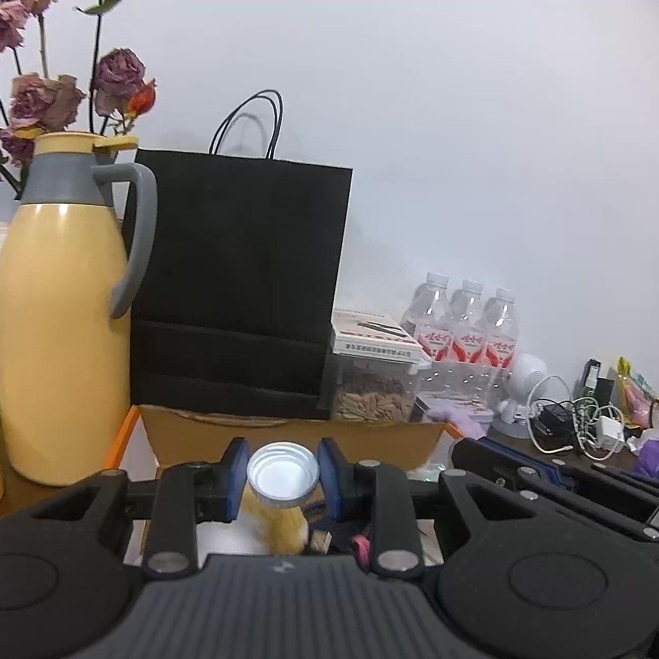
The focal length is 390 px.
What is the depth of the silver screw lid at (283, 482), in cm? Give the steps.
Real span ≈ 2.3 cm
Endpoints: (283, 442), (283, 508)
Apparent span = 508 − 442 = 66 px
Depth = focal length × real span ÷ apparent span = 390 × 2.3 ÷ 66 = 13.6 cm
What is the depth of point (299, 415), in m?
0.46
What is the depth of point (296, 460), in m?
0.13
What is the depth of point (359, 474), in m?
0.11
